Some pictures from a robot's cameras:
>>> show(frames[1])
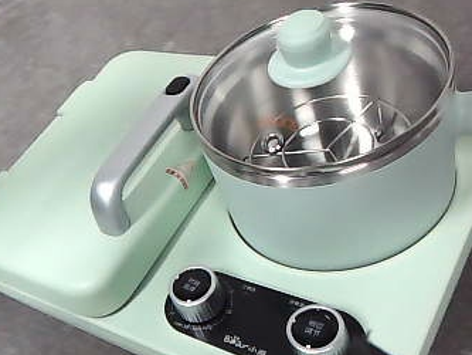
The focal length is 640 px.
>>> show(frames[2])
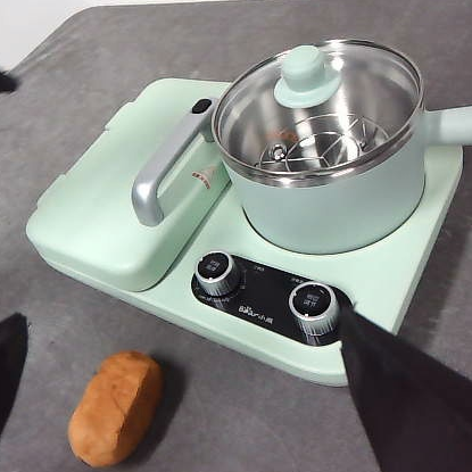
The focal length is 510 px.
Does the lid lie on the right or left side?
Right
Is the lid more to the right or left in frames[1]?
Right
